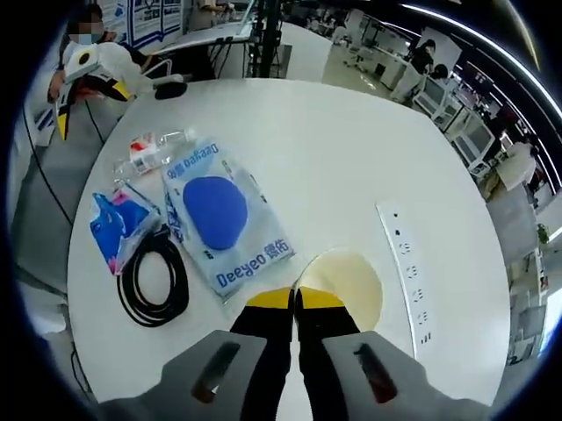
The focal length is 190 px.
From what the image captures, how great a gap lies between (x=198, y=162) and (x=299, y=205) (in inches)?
6.44

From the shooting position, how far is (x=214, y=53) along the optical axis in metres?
1.047

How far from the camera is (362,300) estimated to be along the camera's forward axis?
11.4 centimetres

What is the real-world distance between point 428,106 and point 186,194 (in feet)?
9.521

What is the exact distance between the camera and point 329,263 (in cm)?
12.6

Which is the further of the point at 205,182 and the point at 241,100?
the point at 241,100

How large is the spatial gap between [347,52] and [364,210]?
15.423 ft

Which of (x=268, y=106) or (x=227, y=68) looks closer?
(x=268, y=106)

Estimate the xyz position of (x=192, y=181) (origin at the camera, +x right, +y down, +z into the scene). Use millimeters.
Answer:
(-138, -31, 234)

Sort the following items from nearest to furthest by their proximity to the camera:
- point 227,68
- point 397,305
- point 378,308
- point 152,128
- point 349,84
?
point 378,308 → point 397,305 → point 152,128 → point 227,68 → point 349,84

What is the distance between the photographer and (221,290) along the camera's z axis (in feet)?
0.537

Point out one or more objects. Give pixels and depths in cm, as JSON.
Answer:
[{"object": "white table", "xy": [351, 167], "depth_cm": 32.6}, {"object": "white power strip", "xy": [408, 281], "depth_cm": 23.0}, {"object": "pack", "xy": [224, 219], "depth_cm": 21.5}, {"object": "cream paper cup", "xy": [344, 282], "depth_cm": 12.1}]

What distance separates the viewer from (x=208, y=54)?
1048mm

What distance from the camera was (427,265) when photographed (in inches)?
9.84

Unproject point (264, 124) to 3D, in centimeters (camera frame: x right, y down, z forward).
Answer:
(-5.3, -16.0, 34.5)

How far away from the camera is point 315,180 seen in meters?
0.293

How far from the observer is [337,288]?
120 mm

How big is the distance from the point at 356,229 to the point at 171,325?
0.282 m
